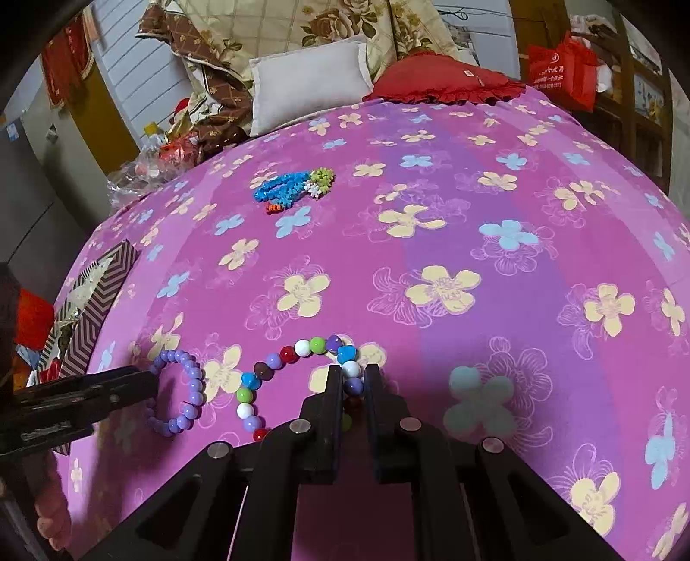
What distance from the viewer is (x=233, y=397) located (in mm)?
143

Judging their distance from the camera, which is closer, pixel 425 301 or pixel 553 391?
pixel 553 391

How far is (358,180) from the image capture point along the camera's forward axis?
0.839 ft

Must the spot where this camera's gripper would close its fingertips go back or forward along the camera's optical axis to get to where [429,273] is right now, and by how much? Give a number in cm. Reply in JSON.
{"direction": "forward", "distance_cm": 3.2}

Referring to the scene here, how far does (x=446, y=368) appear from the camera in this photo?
0.405 feet

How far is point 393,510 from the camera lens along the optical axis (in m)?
0.090

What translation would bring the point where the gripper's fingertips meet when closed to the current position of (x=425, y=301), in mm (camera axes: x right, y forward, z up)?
(44, 21, 39)

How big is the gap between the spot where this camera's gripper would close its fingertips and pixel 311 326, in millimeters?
46

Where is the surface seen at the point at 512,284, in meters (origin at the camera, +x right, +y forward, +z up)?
(0.101, 0.140, 0.013)

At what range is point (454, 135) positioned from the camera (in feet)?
0.946

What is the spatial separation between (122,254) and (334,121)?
0.431m

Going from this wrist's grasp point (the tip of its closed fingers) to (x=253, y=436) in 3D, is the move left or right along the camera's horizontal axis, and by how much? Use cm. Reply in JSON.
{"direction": "left", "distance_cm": 5.1}

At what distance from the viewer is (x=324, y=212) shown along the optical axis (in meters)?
0.233

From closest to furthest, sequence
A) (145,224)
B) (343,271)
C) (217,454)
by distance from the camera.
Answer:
(217,454) < (343,271) < (145,224)

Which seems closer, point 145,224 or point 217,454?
point 217,454

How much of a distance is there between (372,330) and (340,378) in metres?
0.043

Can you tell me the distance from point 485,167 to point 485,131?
13.3 centimetres

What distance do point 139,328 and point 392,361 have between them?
251 millimetres

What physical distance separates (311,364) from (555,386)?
133mm

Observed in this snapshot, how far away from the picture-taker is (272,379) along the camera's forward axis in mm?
145

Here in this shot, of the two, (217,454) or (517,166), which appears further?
(517,166)

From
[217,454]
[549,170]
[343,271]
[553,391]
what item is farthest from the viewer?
[549,170]

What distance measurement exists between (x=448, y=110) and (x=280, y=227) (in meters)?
0.408

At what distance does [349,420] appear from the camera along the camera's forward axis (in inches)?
4.68

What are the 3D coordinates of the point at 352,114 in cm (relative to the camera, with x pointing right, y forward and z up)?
(0.9, 40.6, 36.0)

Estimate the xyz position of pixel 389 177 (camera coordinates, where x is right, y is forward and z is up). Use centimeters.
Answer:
(4.3, 24.6, 13.0)

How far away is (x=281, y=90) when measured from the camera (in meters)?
0.631
